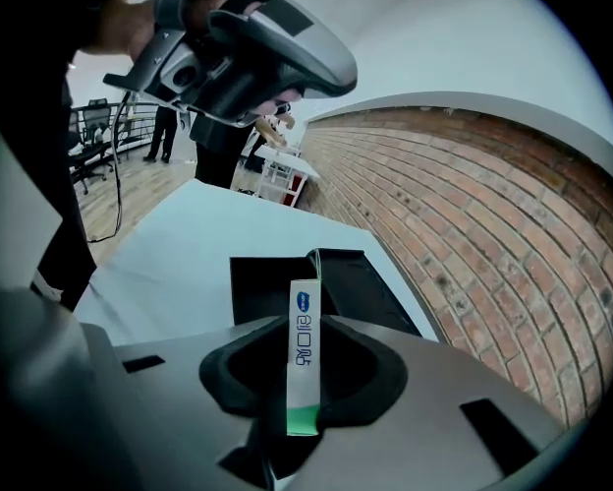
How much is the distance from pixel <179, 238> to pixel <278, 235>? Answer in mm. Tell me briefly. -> As the crow flies, pixel <179, 238> to pixel <278, 235> is 211 mm.
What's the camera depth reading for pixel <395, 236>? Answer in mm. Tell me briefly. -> The distance from the camera to pixel <395, 236> is 579 mm.
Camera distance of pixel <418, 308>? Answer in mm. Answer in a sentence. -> From the look of it, pixel <418, 308> is 358 mm from the camera.
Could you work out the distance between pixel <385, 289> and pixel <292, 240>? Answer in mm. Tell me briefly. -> The estimated distance from pixel <292, 240> to pixel <385, 289> is 233 mm.
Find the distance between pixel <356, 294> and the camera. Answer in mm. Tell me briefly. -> In camera coordinates, pixel <356, 294> has a depth of 210 mm.
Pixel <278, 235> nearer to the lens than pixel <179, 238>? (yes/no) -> No
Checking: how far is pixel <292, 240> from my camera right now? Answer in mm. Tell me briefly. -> The depth of pixel <292, 240> is 363 mm.
